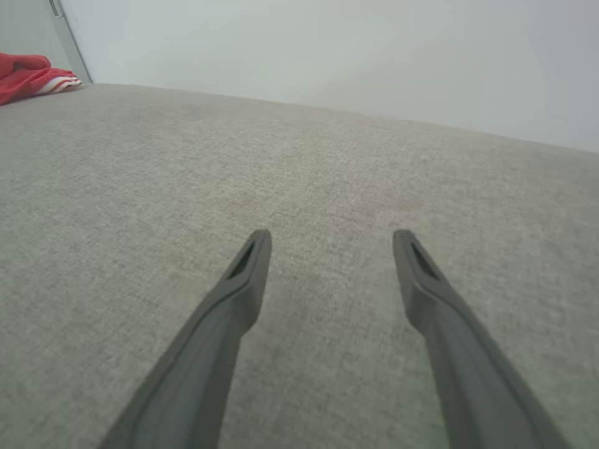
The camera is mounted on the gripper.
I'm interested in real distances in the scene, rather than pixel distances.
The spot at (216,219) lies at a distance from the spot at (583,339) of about 15.0cm.
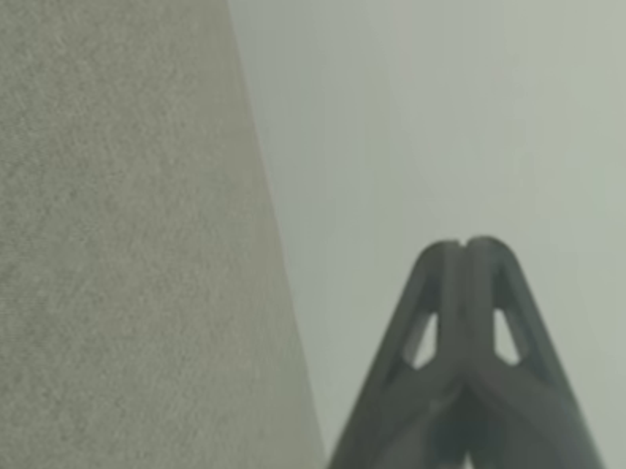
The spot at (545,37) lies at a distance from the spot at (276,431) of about 36.4cm.
